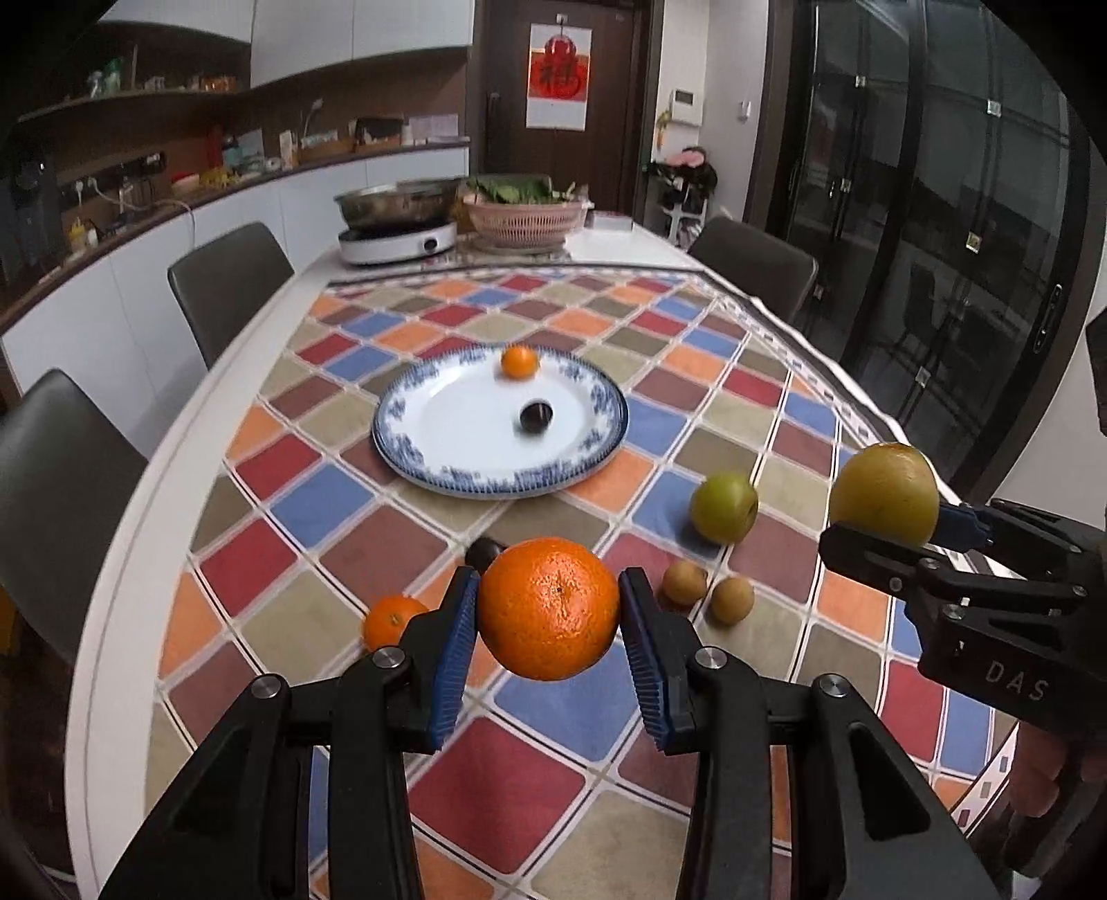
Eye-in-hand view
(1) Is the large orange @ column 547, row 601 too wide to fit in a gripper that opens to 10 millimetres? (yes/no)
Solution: yes
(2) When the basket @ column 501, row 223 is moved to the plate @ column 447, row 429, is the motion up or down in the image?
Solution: down
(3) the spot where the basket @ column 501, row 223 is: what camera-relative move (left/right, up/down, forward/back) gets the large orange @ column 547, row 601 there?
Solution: left: 86 millimetres; up: 481 millimetres; forward: 581 millimetres
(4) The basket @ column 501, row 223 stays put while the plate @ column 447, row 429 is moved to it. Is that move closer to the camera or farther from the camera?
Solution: farther
